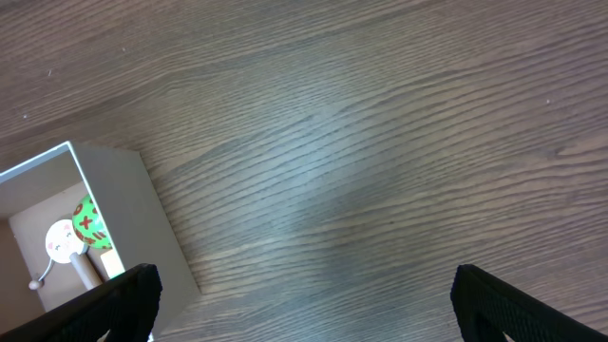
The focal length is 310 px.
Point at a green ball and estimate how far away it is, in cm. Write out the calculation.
Position in the image: (89, 228)
Endpoints: (78, 204), (98, 247)
Size in the image = √((98 - 78)² + (247 - 204)²) = 47 px
Physical size ≈ 4.8 cm
Depth = focal length × physical size / size in the image = 310 × 4.8 / 47 = 31.7 cm
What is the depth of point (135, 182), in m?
0.331
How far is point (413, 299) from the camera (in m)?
0.338
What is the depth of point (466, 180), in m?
0.339
